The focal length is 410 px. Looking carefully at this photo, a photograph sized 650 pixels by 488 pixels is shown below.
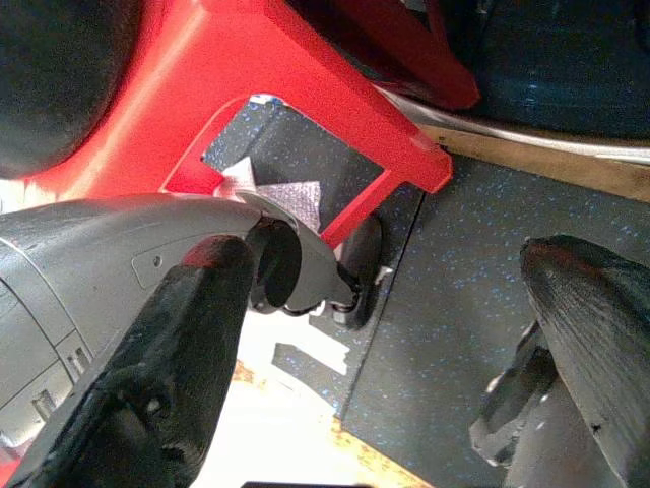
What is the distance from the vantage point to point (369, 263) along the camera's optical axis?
2.115 feet

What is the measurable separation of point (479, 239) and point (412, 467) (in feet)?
1.243

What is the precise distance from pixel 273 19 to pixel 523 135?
0.414 metres

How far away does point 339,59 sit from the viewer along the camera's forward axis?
356 millimetres

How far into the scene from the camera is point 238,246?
93 mm

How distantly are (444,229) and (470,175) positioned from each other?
0.299 feet

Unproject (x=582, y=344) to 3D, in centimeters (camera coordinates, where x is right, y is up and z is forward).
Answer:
(4.9, -2.2, 7.6)

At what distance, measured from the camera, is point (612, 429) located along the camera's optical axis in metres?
0.068

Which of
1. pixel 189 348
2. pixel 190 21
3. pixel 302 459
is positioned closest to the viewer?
pixel 189 348

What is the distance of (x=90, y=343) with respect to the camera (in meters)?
0.160

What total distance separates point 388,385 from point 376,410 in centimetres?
5.0

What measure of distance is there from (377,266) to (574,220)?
29.2 cm

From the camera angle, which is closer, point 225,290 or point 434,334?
point 225,290

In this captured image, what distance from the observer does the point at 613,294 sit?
6.7cm

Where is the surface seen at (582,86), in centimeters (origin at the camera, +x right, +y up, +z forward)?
(30.8, 17.4, 48.4)

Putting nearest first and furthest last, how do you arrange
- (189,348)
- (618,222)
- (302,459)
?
(189,348) → (618,222) → (302,459)

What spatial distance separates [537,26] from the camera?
51.4 cm

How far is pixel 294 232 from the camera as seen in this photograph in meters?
0.343

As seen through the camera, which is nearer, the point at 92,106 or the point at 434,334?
the point at 92,106

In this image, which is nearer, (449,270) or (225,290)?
(225,290)

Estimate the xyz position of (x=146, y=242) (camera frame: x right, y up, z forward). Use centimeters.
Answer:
(-9.3, -0.7, 19.7)

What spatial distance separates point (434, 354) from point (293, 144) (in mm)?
442

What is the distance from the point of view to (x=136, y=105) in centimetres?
28.2
